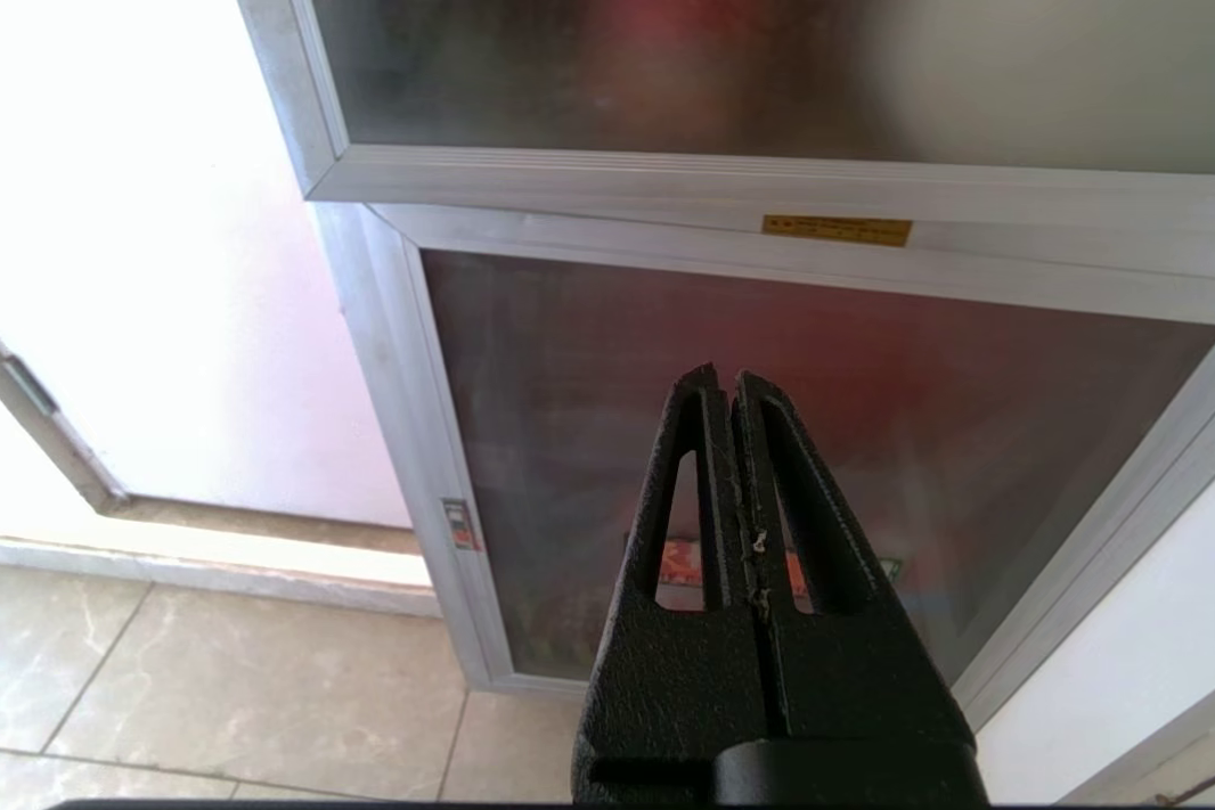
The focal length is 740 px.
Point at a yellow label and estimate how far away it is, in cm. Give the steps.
Pixel: (877, 231)
Endpoints: (763, 226), (908, 233)
Size in pixels = sqrt((908 - 763)^2 + (233 - 226)^2) = 145 px
True size: about 8.8 cm
Distance from the camera = focal length * true size / size in pixels = 740 * 8.8 / 145 = 44.9 cm
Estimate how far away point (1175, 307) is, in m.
0.464
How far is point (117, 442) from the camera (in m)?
1.069
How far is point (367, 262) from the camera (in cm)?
51.4
